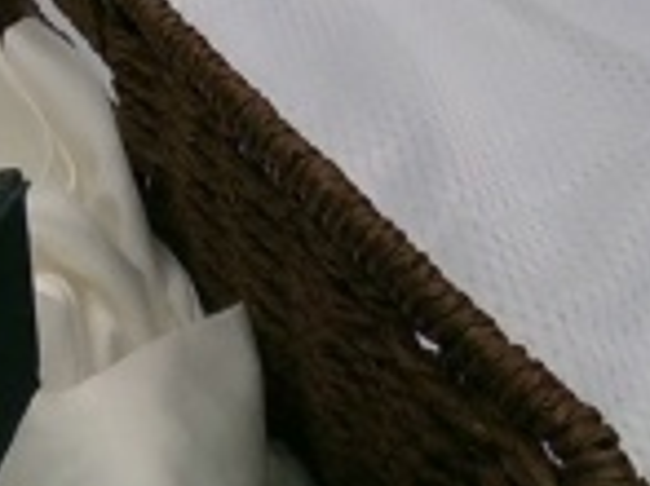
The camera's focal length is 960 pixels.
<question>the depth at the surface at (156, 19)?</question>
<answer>About 18.6 centimeters.</answer>
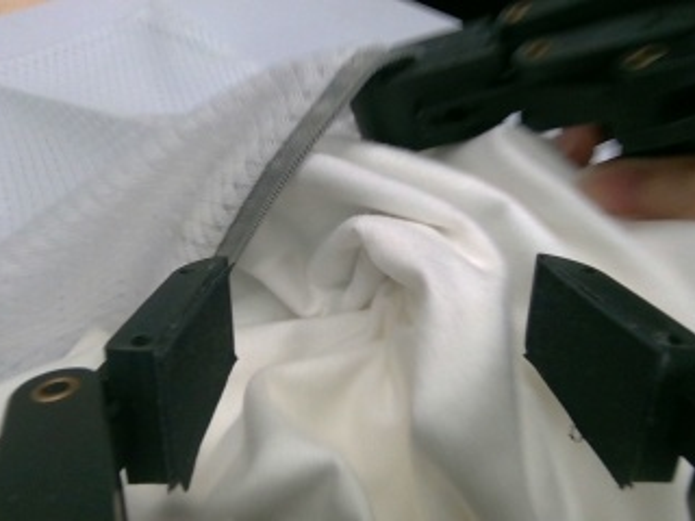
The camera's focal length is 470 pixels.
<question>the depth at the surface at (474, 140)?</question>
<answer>About 14.6 centimeters.</answer>
